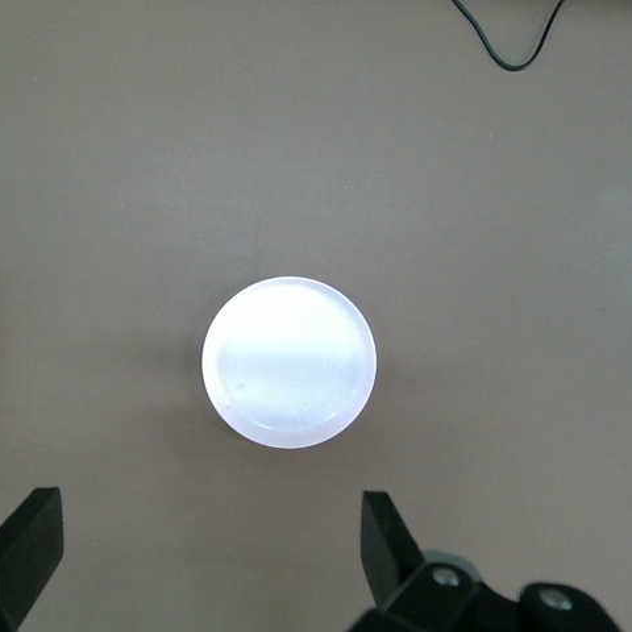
To center the gripper on the pink plate located at x=289, y=362, go left or right?
Answer:
Right.
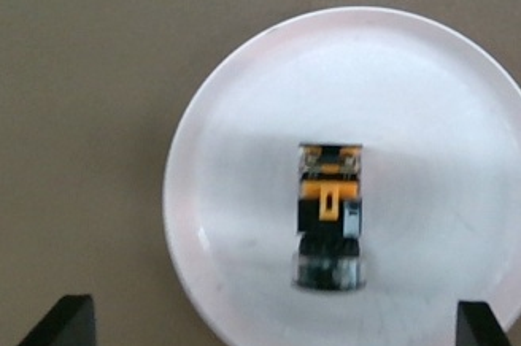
To center the gripper on the plate located at x=445, y=119, go left or right?
Answer:
Right.
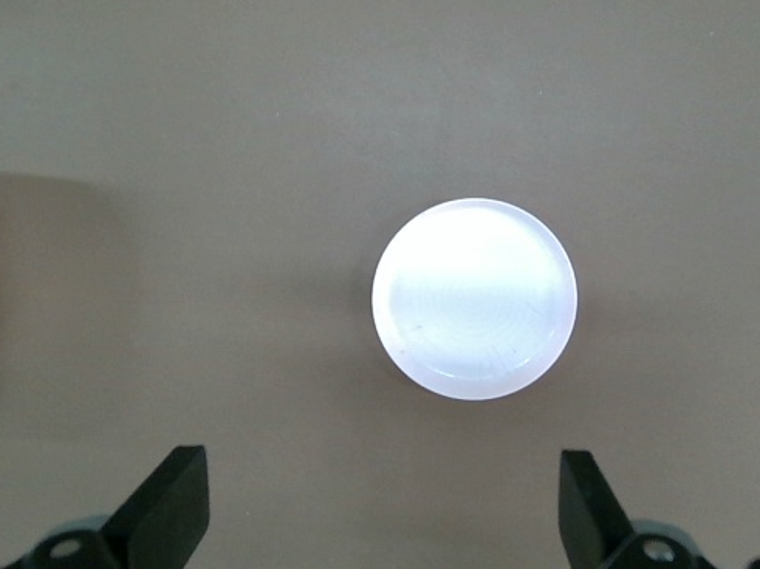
To center the gripper on the pale pink plate located at x=477, y=300, go left or right?
Answer:
Right.
